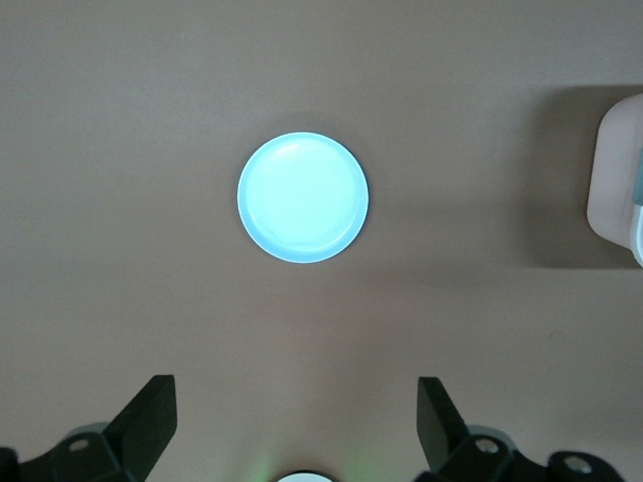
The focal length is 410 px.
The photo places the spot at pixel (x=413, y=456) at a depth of 68 centimeters.
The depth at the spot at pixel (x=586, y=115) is 56 centimeters.
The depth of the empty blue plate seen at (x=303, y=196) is 60 centimeters.
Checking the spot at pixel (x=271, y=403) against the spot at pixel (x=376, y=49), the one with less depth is the spot at pixel (x=376, y=49).
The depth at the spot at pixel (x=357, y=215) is 59 centimeters.
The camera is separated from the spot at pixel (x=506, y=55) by 55 centimeters.
